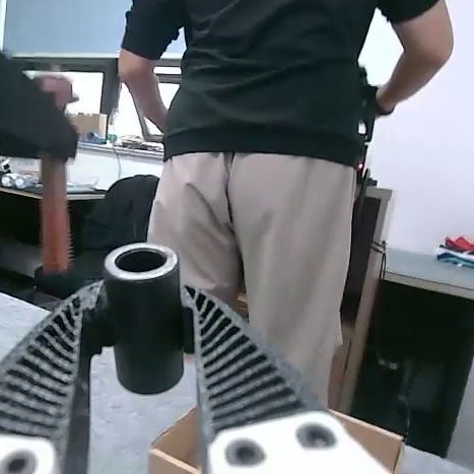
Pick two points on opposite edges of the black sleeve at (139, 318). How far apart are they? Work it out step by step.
Real size ≈ 2.0 cm
Edge pixels: (106, 321), (182, 316)
Size in the image = √((182 − 106)² + (321 − 316)²) = 76 px
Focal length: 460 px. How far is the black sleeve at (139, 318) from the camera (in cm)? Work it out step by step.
Distance from the camera = focal length × real size ÷ size in the image = 460 × 2.0 ÷ 76 = 12.1 cm
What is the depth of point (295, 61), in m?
0.701
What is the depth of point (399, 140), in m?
1.743
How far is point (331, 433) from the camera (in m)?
0.077
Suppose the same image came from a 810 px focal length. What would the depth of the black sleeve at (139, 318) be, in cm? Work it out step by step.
Distance from the camera = focal length × real size ÷ size in the image = 810 × 2.0 ÷ 76 = 21.3 cm
